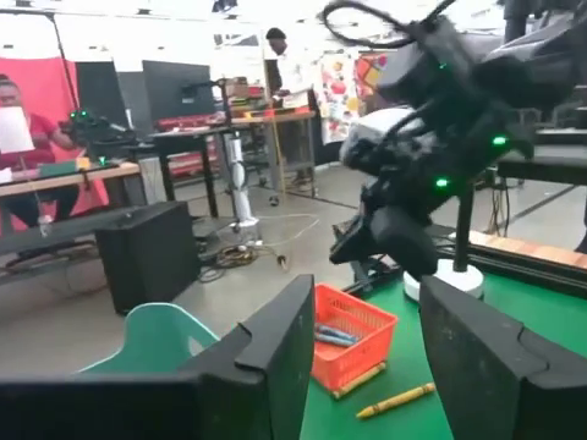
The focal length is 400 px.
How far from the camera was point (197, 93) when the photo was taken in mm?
3379

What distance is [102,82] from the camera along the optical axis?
3.631 m

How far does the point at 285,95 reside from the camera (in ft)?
14.855

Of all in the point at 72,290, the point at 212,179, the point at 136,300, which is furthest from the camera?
the point at 212,179

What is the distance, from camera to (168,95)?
316.7 cm

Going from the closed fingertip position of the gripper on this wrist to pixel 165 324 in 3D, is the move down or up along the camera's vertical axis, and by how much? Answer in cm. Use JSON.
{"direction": "down", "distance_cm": 9.1}

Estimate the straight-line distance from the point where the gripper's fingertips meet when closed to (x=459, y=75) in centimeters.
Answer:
26.1

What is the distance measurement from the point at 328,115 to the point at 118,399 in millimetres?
5826

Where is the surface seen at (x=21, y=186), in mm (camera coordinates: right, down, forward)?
(-1508, -187, 2353)

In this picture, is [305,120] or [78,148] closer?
[78,148]

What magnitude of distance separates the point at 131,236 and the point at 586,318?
7.176 ft

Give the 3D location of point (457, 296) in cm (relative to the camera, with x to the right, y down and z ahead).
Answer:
(3.8, 1.7, 8.7)

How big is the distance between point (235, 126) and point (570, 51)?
3.452 metres

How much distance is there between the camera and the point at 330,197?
460.5cm

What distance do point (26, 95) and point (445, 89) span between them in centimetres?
403.3

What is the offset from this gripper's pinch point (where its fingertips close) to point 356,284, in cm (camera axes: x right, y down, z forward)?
(8.5, 8.7, 54.6)

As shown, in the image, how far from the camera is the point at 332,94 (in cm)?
556.8

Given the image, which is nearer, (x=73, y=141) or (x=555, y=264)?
(x=555, y=264)

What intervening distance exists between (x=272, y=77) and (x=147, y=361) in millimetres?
4649

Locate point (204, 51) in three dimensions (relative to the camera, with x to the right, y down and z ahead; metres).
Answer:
(-1.014, -1.953, 4.720)

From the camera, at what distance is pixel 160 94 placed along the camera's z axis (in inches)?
122.89

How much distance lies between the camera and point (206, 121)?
3.490m

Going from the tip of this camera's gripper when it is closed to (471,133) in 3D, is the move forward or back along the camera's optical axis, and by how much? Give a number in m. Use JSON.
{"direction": "forward", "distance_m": 0.215}

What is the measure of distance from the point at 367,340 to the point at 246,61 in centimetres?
499.6

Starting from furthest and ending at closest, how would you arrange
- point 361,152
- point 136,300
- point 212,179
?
point 212,179 → point 136,300 → point 361,152

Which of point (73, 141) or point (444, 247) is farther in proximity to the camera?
point (73, 141)

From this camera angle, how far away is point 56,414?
0.038 meters
